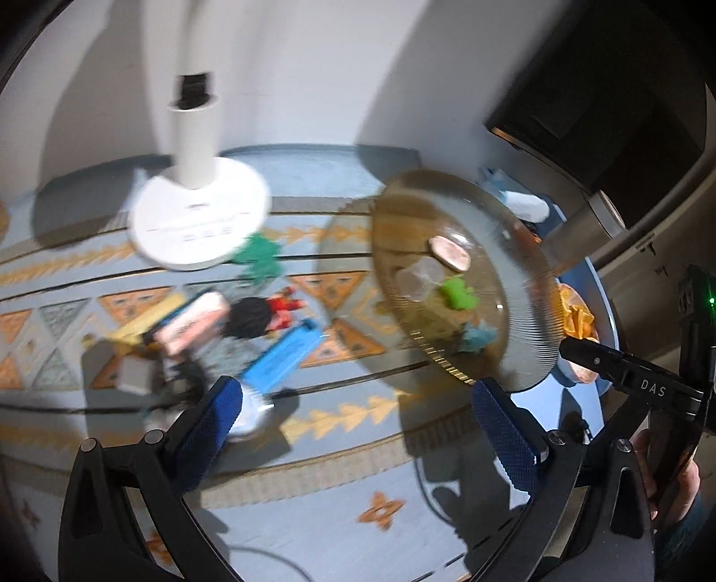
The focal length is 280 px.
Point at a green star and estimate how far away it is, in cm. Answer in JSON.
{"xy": [262, 258], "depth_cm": 24.6}
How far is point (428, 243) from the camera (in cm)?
33.9
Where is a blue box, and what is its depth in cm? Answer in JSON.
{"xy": [287, 358], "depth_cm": 21.6}
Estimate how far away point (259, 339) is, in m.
0.227
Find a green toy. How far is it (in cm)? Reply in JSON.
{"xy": [457, 291], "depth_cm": 30.7}
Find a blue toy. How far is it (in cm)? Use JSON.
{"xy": [479, 336], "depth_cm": 28.3}
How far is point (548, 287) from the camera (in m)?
0.304
